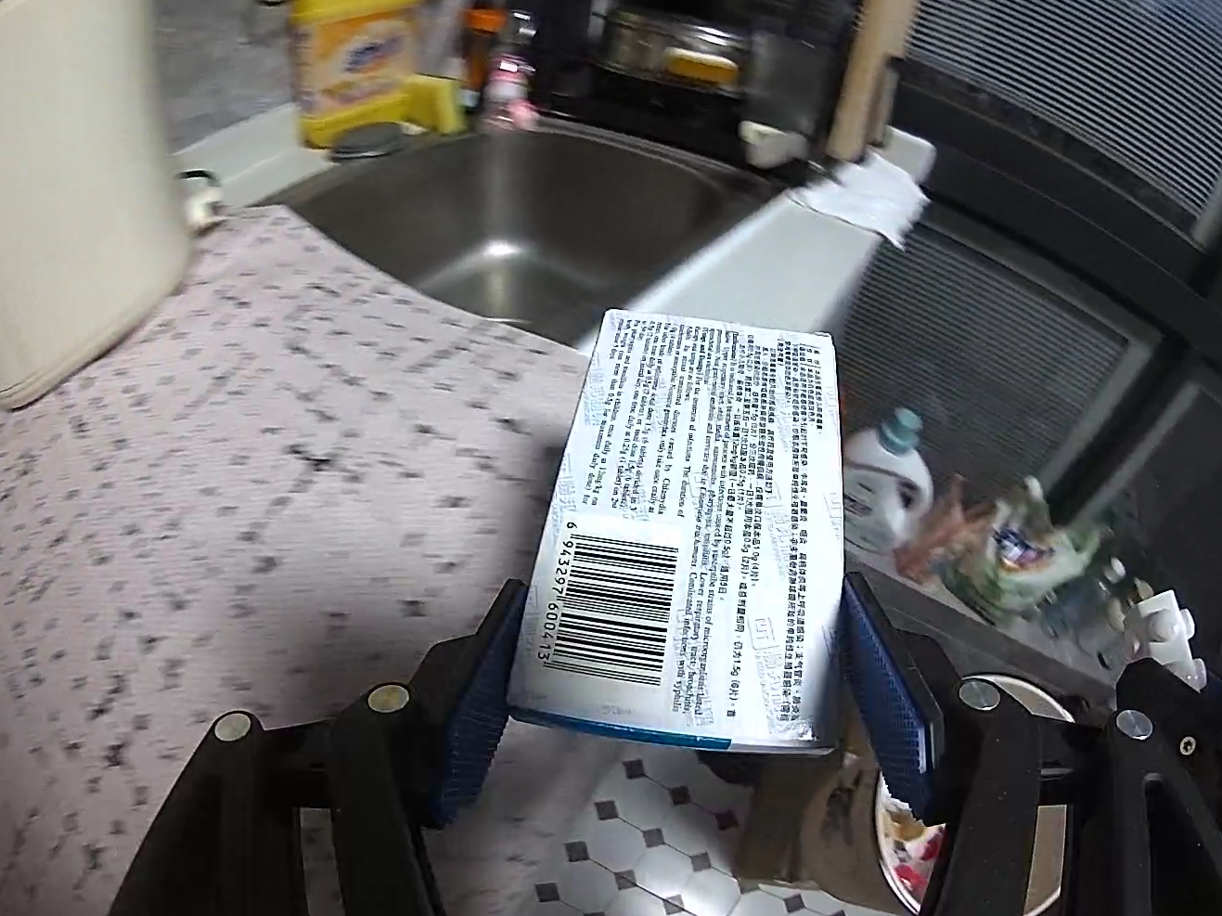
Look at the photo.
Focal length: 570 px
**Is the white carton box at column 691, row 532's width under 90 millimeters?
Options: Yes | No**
Yes

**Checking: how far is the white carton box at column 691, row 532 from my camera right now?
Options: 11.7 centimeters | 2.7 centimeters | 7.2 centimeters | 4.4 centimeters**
11.7 centimeters

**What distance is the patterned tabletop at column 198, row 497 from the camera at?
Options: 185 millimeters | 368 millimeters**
185 millimeters

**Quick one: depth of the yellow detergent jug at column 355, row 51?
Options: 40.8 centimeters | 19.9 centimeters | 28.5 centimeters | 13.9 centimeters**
40.8 centimeters

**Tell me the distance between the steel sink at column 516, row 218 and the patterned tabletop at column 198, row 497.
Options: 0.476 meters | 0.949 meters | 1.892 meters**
0.476 meters

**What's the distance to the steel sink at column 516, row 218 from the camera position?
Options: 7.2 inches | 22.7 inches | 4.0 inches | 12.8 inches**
22.7 inches

